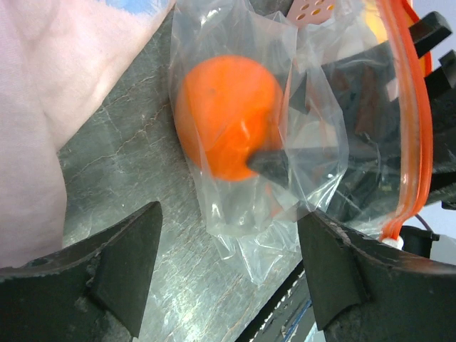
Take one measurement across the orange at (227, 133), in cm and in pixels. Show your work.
Real span ≈ 7.7 cm
Opposite edges: (226, 180), (230, 55)
Apparent span = √((230 − 226)² + (180 − 55)²) = 125 px
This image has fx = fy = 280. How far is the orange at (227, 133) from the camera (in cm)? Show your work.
Depth = focal length × real span / apparent span = 280 × 7.7 / 125 = 17.2 cm
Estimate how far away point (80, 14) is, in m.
0.124
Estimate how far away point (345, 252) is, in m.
0.085
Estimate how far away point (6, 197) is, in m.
0.082
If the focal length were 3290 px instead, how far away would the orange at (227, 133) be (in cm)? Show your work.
Depth = focal length × real span / apparent span = 3290 × 7.7 / 125 = 202.7 cm
